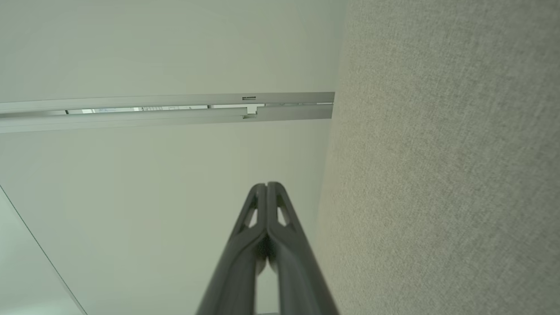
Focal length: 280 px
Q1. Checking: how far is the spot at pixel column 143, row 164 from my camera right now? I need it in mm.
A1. 746

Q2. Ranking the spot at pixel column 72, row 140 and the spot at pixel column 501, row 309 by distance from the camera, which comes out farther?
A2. spot at pixel column 72, row 140

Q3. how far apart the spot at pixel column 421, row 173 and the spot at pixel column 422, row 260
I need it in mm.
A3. 63

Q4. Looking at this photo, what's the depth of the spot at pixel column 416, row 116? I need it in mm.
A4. 212

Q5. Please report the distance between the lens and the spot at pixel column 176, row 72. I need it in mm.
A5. 668

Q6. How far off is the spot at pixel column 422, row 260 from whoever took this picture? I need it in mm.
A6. 208

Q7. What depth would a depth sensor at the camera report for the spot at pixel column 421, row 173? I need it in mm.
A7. 208

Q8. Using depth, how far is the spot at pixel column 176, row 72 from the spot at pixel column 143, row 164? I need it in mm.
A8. 270

